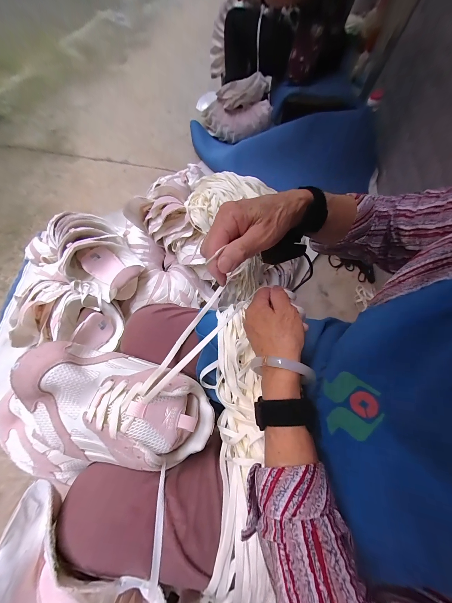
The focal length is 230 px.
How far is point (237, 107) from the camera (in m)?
1.15
